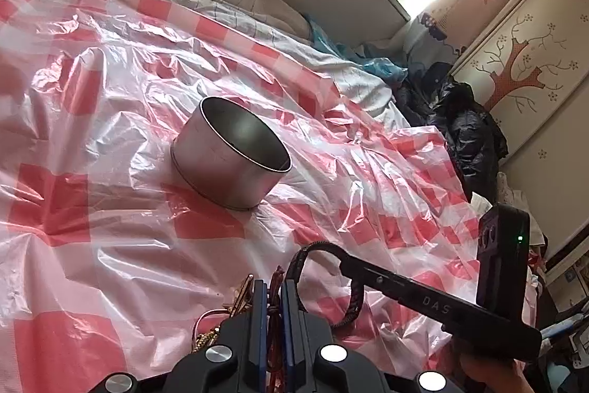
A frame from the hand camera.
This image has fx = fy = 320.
(1) The metal tin at (225, 152) width, in cm?
Solution: 8.9
(2) Compute the depth of the metal tin at (225, 152) in camera coordinates. In cm, please.
Solution: 23.7
(3) distance camera the red-and-white checked plastic sheet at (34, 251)
In cm, please.
Solution: 14.0
